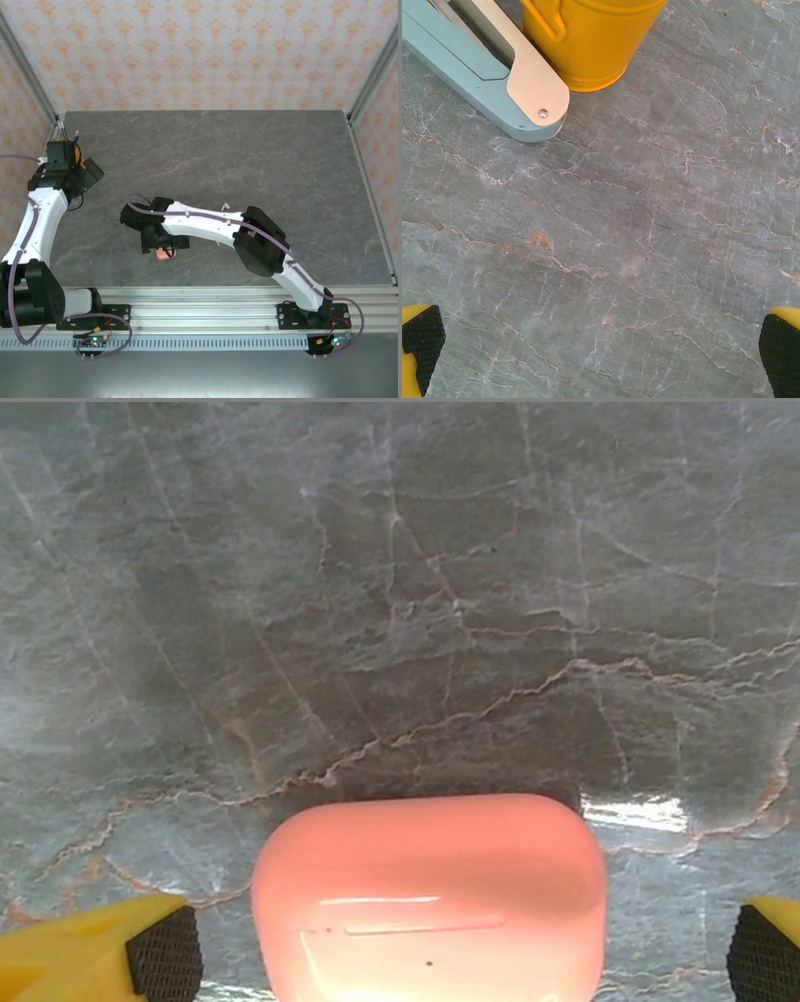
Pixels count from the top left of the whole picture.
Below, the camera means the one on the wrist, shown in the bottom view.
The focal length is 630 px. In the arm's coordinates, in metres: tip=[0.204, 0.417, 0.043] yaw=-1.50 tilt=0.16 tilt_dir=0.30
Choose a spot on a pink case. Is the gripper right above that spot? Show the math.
Pink case: at (429, 915)
Where the gripper would land: (466, 893)
Gap right in the picture ≈ -0.006 m
Gap up in the picture ≈ -0.005 m
Picture right, in the arm's axes = (cos(yaw), sin(yaw)) = (cos(-1.50), sin(-1.50)) = (0.071, -0.997)
Picture up, in the arm's axes = (-sin(yaw), cos(yaw)) = (0.997, 0.071)
Move = gap right × picture right + gap up × picture up = -0.006 × (0.071, -0.997) + (-0.005) × (0.997, 0.071) = (-0.005, 0.006) m
Goal = tip + move = (0.204, 0.417) + (-0.005, 0.006) = (0.199, 0.423) m
Length of the move = √((-0.005)² + 0.006²) = 0.008 m
Lined up (within 0.02 m)? 0.008 < 0.02, so yes
